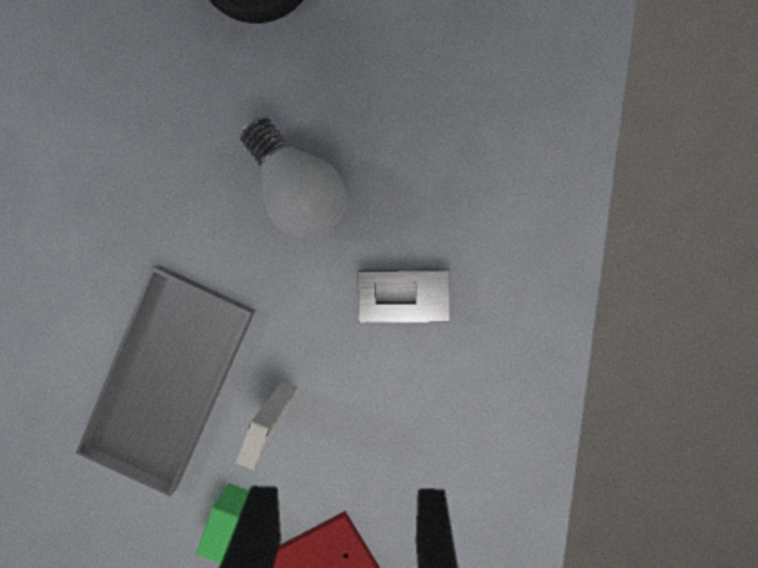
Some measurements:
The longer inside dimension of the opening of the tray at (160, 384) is 15.5 cm.
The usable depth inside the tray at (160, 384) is 1.0 cm.
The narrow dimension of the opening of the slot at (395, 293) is 1.6 cm.
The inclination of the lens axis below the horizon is 83°.
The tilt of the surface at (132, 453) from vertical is 90°.
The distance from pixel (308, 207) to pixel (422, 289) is 9.9 cm.
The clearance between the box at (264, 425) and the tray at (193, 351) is 4.1 cm.
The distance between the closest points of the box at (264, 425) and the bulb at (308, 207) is 11.3 cm.
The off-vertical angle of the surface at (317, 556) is 90°.
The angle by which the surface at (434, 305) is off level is 0°.
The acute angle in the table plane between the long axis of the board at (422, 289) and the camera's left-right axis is 1°.
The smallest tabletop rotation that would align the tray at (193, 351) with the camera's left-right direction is 65°.
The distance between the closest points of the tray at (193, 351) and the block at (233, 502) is 3.6 cm.
